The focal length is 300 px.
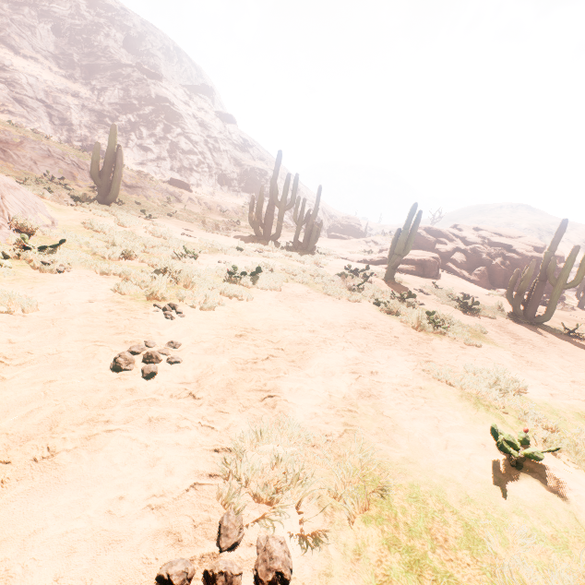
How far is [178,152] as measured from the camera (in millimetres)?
43979

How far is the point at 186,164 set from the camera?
43569mm

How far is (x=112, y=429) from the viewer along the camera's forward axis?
7.18ft

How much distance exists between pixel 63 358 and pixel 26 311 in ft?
4.13

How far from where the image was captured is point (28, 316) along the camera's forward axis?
3.51 m

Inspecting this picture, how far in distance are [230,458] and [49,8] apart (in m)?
85.6

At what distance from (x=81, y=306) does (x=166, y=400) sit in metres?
2.49

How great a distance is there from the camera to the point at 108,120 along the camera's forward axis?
139 feet

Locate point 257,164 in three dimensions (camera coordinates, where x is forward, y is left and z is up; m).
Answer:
(50.85, 5.96, 22.03)

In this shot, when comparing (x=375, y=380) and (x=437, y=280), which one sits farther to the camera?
(x=437, y=280)

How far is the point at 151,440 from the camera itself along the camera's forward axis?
216 centimetres

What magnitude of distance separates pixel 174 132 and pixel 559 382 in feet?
176

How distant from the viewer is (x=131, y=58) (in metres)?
60.9

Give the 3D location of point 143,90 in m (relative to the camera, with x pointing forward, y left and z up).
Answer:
(48.84, 24.63, 33.33)

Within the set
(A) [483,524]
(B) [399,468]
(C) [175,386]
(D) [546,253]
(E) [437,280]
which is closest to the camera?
(A) [483,524]

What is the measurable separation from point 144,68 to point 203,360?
68923 millimetres

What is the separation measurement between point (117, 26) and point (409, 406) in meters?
89.3

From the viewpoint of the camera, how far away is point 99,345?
10.7ft

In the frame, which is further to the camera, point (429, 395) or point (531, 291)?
point (531, 291)

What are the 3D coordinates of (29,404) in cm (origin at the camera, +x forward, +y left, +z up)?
(226, 200, -85)

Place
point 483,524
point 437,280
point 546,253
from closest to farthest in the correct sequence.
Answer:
point 483,524 < point 546,253 < point 437,280

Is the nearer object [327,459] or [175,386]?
[327,459]

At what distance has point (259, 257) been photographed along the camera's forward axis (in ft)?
36.8
